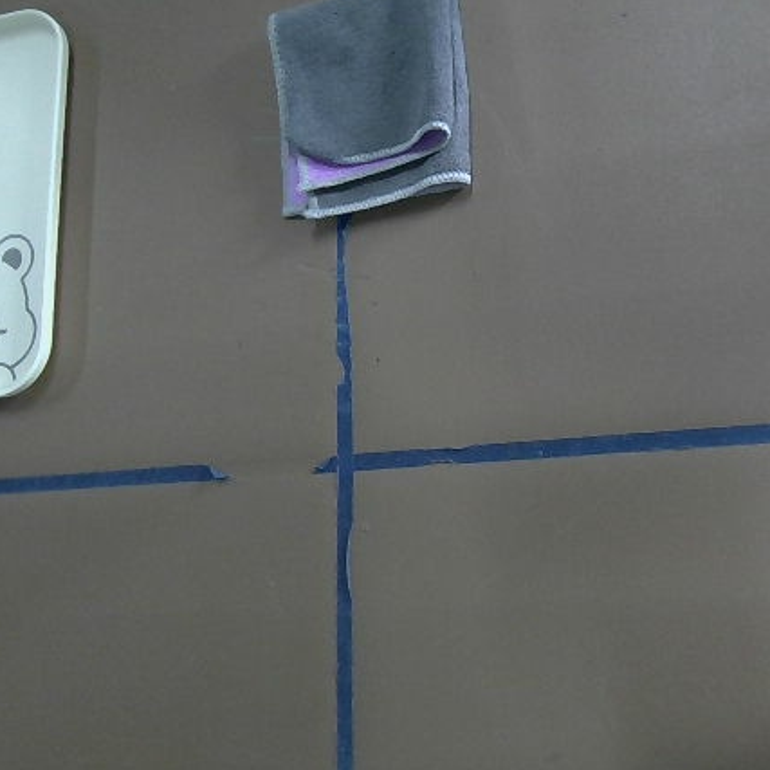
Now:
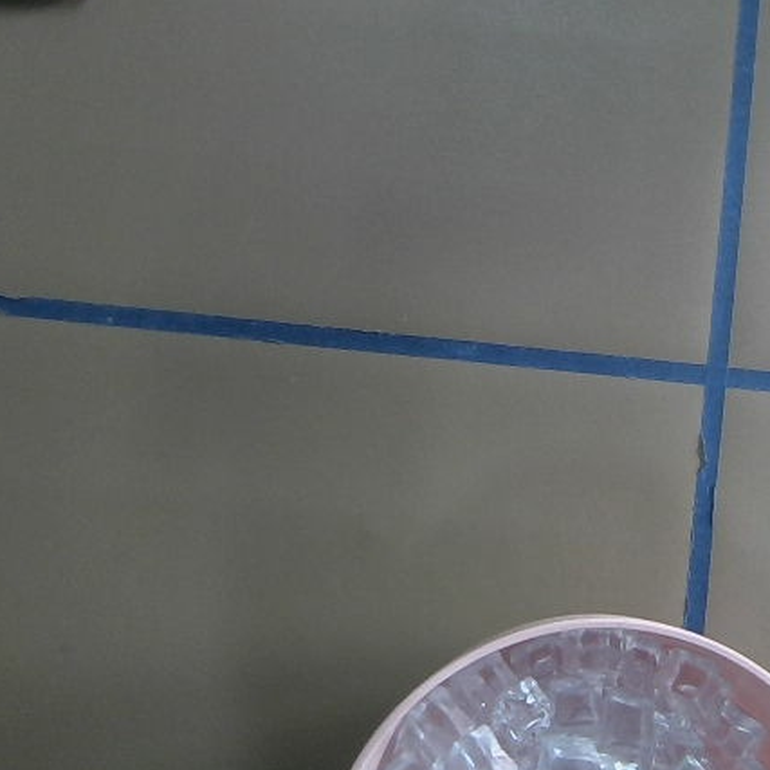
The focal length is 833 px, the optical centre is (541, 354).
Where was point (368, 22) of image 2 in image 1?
[711, 149]
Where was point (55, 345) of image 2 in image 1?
[499, 483]
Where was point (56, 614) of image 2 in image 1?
[542, 725]
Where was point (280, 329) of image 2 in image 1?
[689, 435]
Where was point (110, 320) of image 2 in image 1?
[541, 453]
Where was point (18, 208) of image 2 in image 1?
[451, 372]
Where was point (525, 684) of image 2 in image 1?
out of view
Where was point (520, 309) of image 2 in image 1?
out of view
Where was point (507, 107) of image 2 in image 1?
out of view
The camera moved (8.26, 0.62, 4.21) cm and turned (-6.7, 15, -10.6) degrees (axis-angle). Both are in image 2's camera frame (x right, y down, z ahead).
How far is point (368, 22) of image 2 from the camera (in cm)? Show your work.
In image 1: (711, 149)
Lens distortion: small
Without the rotation = (711, 149) rotated by (6.7, -15, 10.6) degrees = (538, 64)
Shift in x = 538 - 368 = 170 px
Pixels from centre = 538 - 541 = -3 px
Depth = (focal length * move right - pixels from centre * move ahead) / shift = (833 * 8.26 - (-3) * 4.21) / 170 = (6880.58 - (-12.63)) / 170 = 6893.21 / 170 = 40.5 cm
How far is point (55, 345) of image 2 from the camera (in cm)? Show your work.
In image 1: (499, 483)
Lens distortion: small
Without the rotation = (499, 483) rotated by (6.7, -15, 10.6) degrees = (260, 358)
Shift in x = 260 - 55 = 205 px
Pixels from centre = 260 - 541 = -281 px
Depth = (focal length * move right - pixels from centre * move ahead) / shift = (833 * 8.26 - (-281) * 4.21) / 205 = (6880.58 - (-1183.01)) / 205 = 8063.59 / 205 = 39.3 cm
